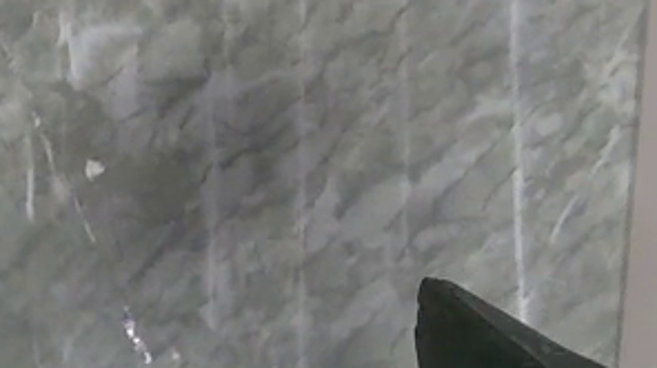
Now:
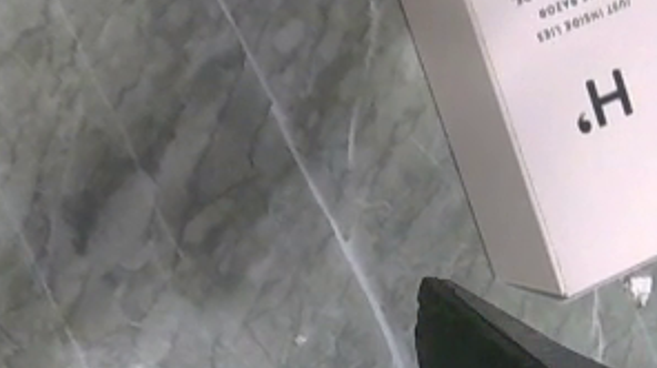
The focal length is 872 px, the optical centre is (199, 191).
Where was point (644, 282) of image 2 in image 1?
out of view
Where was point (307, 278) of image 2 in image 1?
hidden
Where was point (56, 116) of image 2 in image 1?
[366, 105]
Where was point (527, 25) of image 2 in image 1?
out of view
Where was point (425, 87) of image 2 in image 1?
[625, 208]
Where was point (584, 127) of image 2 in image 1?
out of view
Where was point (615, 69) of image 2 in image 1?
out of view
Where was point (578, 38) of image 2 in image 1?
out of view
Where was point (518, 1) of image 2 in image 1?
out of view
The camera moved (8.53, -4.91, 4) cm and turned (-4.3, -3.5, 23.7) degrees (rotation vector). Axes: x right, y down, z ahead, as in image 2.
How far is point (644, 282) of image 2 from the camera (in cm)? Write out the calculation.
Match in image 1: out of view, so can't triangulate
Depth by eye ≈ 26.3 cm
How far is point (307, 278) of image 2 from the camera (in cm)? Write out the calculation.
Match in image 1: hidden, so can't triangulate
Depth by eye ≈ 24.0 cm
